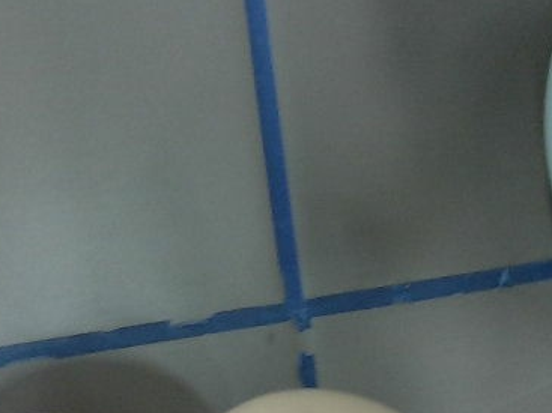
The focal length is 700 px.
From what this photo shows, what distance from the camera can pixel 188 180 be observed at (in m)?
0.340

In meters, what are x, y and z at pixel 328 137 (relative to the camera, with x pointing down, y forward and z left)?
(-0.034, 0.342, -0.026)

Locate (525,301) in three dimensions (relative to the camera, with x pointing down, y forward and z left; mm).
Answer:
(47, 347, -125)

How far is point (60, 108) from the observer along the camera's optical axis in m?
0.336

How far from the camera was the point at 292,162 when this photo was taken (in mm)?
342

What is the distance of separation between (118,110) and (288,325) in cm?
13.4

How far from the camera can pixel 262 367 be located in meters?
0.342

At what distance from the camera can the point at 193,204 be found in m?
0.340

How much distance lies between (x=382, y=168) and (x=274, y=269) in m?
0.073

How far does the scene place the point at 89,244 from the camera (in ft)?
1.107

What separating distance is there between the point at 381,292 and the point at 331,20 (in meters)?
0.135

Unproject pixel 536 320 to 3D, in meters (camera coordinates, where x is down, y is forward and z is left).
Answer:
(0.057, 0.347, -0.130)

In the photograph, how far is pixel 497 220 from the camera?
34.6 cm

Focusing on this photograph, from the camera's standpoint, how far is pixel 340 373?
34.3 cm

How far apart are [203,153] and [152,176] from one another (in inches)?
1.07

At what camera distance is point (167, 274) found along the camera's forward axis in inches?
13.37

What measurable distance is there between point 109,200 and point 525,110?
209mm

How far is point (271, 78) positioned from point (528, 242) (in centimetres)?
15.1
